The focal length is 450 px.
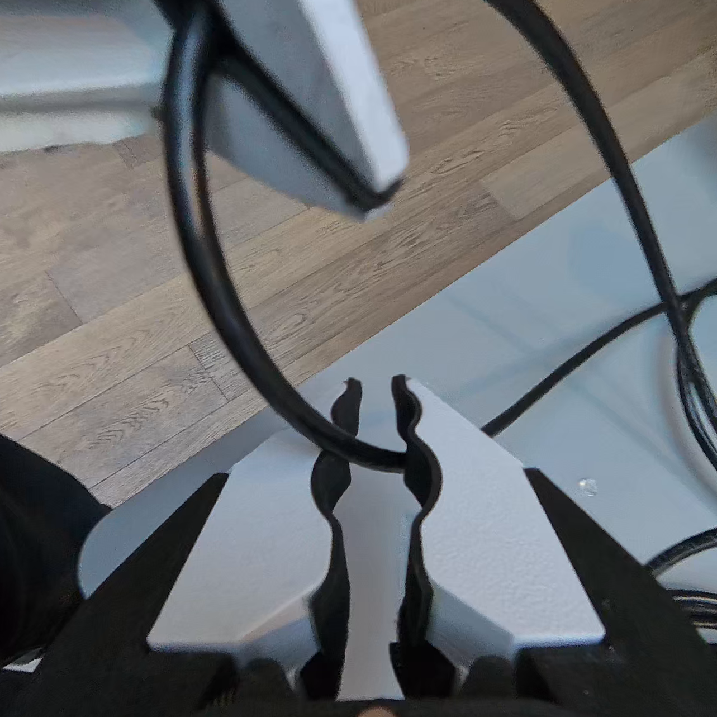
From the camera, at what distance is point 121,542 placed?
18.2 centimetres

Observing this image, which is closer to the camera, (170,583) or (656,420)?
(170,583)

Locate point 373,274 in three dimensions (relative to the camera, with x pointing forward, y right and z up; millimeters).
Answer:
(1165, 44, 197)

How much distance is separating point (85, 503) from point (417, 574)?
478 millimetres

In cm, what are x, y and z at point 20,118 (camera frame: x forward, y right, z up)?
(7.4, -4.9, 3.4)

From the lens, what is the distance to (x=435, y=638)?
0.067m

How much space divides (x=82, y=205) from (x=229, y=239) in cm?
35.1

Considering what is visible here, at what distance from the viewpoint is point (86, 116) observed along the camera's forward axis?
77 millimetres

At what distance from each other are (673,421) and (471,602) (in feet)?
0.723

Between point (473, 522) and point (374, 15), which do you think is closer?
point (473, 522)

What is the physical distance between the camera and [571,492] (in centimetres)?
20.5

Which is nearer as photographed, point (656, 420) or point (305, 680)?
point (305, 680)

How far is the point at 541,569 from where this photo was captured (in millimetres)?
68

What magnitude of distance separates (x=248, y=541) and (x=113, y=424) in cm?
100.4

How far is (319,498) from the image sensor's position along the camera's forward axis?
0.088 m

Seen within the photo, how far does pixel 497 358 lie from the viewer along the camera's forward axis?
0.767 feet

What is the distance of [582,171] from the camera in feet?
4.548
